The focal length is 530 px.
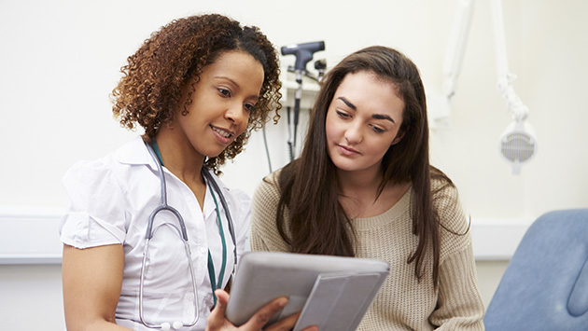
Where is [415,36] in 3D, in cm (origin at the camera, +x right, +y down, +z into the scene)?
(52, -55, 226)

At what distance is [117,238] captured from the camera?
885 mm

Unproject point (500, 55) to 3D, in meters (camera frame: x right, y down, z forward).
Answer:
(0.80, -0.42, 2.05)

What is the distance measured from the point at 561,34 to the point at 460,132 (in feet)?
2.10

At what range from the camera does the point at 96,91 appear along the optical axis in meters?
1.74

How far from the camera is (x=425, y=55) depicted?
227 centimetres

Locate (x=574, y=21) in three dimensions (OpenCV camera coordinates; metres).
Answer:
(1.24, -0.63, 2.34)

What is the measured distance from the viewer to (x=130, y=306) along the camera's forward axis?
0.92m

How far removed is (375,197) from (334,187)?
0.47ft

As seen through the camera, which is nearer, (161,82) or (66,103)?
(161,82)

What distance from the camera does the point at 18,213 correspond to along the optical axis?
1566mm

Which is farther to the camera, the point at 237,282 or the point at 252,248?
the point at 252,248

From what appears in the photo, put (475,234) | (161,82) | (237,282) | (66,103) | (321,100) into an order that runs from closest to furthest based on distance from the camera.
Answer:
(237,282) → (161,82) → (321,100) → (66,103) → (475,234)

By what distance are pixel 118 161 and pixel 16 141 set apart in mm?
864

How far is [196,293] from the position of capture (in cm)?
94

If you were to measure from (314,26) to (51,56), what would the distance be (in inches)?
37.8

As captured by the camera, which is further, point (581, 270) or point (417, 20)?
point (417, 20)

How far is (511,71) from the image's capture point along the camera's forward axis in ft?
8.04

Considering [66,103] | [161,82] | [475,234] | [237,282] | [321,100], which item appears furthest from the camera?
[475,234]

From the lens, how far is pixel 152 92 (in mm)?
989

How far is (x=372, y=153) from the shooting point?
1278 millimetres

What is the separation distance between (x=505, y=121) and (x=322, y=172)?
4.70ft

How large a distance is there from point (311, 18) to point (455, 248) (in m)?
1.12
